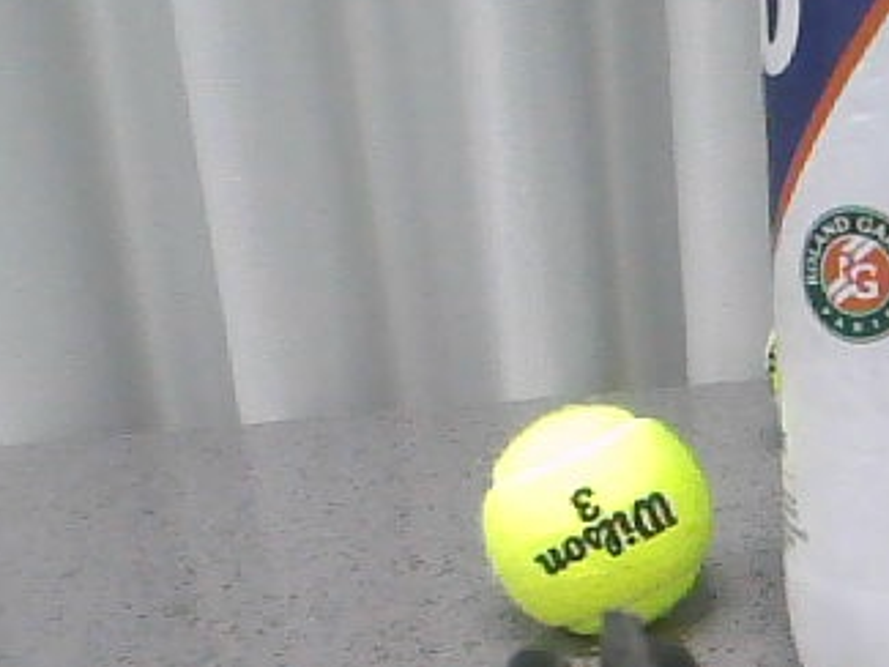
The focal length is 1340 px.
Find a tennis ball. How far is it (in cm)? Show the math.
Location: (600, 496)
Opposite edges: (482, 519), (712, 519)
Size in the image = 712 − 482 = 230 px
True size ≈ 6.6 cm
Depth = focal length × true size / size in the image = 1340 × 6.6 / 230 = 38.5 cm
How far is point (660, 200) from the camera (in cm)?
66.0
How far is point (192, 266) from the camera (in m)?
0.67
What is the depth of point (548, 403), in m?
0.67
